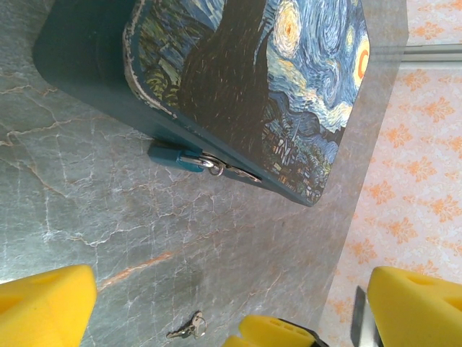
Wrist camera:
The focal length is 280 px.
Prompt: How far does the arm still need to advance before the fingertips are even with the tiny teal padlock seen at (175,157) in cm? Roughly is fine. Spell it out.
Response: eight centimetres

Prompt: In the wrist camera image, what side-to-side and up-down translation aligns the tool tip with the Starry Night box seen at (253,71) in cm? Roughly is fine. Spell it out.
Response: right one centimetre, up six centimetres

Prompt: what in-plane offset gets the end effector aligned with the key seen at (185,329) in the wrist cam view
In cm, please. Roughly is fine. Spell it out.
Response: left four centimetres, down fifteen centimetres

Prompt: The gripper needs to line up with the tiny teal padlock seen at (175,157); what side-to-side move does that take in cm? Roughly is fine. Spell it out.
Response: left three centimetres

Prompt: Along the gripper's pointing direction, would the Starry Night box seen at (253,71) lie beyond a 2.3 centimetres advance? Yes or no?
Response: yes

